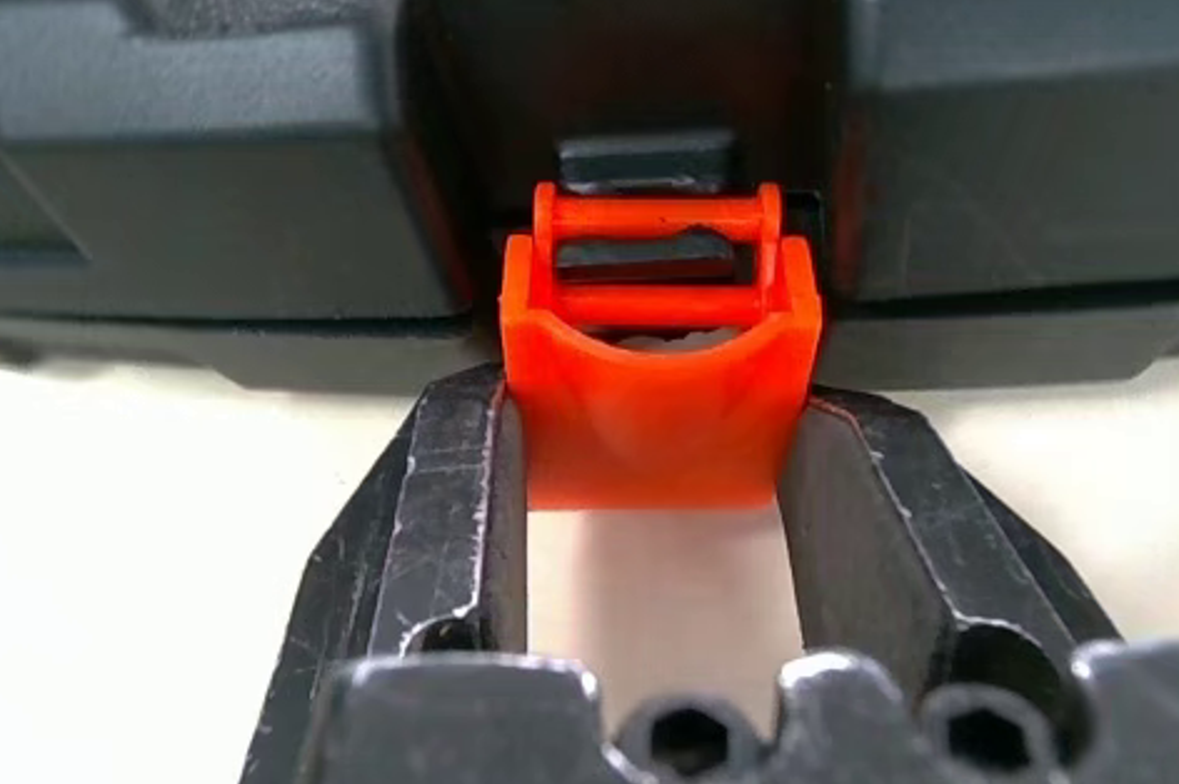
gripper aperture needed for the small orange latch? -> About 27 mm
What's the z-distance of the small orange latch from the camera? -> About 84 mm
